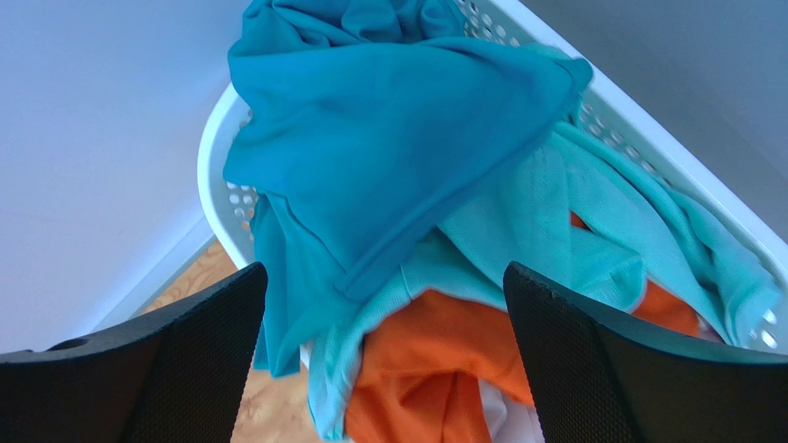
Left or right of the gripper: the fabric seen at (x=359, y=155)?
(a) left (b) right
a
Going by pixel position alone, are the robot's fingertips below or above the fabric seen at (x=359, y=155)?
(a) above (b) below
b
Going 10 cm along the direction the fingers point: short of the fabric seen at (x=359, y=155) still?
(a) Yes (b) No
b
